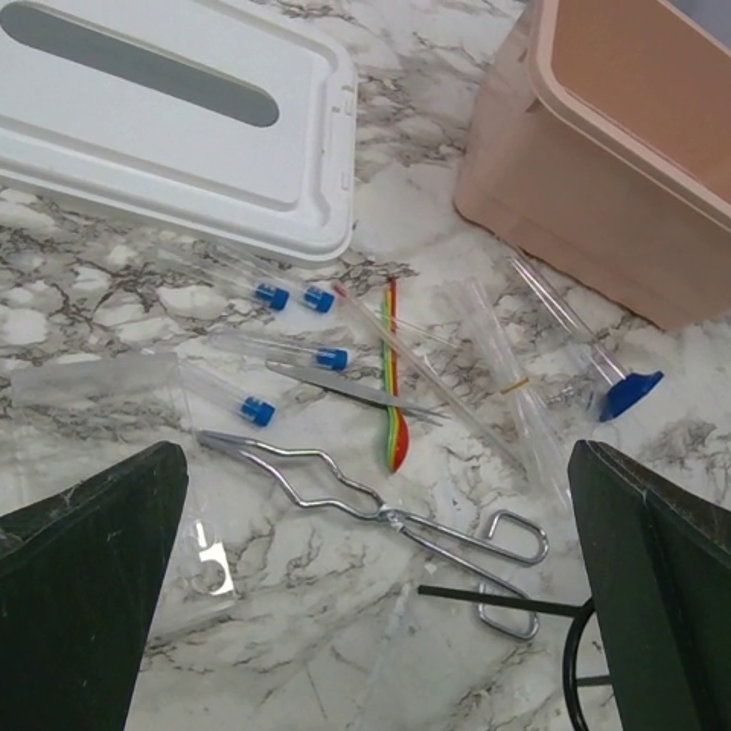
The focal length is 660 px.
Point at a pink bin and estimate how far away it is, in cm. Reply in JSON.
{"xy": [641, 174], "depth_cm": 43.4}
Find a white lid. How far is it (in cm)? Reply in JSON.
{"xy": [194, 137], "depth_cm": 42.0}
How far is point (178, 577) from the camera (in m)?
0.329
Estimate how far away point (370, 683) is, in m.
0.355
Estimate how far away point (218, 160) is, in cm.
42.3
